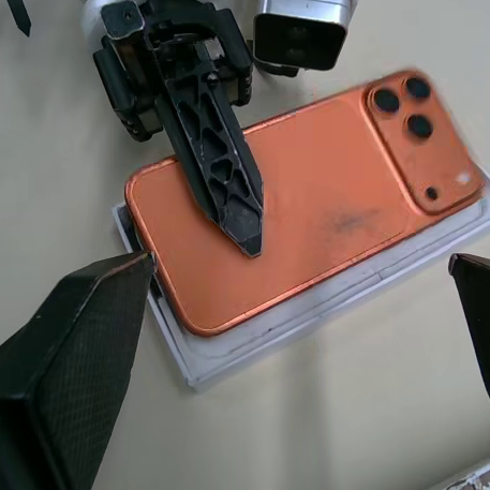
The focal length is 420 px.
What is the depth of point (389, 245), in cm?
19.0
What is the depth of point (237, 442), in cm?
16.3
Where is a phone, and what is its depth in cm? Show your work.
Position in the image: (368, 165)
Edge pixels: (267, 121), (341, 270)
Apparent size = sqrt((341 - 267)^2 + (270 - 121)^2) = 166 px
Actual size: about 7.7 cm
Depth = focal length * actual size / apparent size = 420 * 7.7 / 166 = 19.5 cm
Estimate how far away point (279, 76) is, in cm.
26.6
